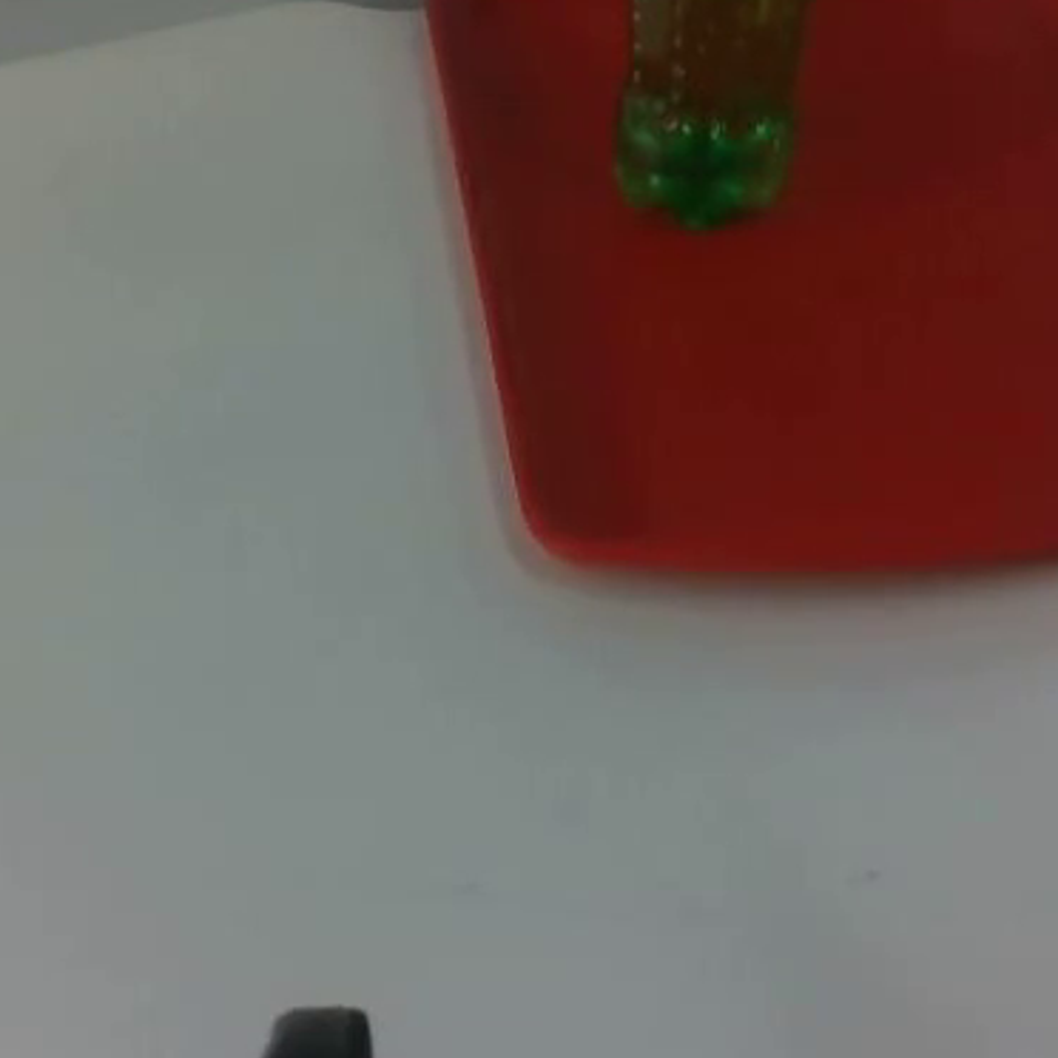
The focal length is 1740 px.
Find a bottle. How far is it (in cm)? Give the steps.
Position in the image: (706, 140)
Edges: (632, 73), (794, 83)
Apparent span = √((794 - 632)² + (83 - 73)²) = 162 px
Physical span ≈ 5.4 cm
Depth = focal length × physical span / apparent span = 1740 × 5.4 / 162 = 58.0 cm
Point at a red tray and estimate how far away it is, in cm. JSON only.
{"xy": [982, 345], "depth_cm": 57.6}
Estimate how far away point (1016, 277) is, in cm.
59.7
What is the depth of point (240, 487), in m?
0.559
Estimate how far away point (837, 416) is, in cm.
56.0
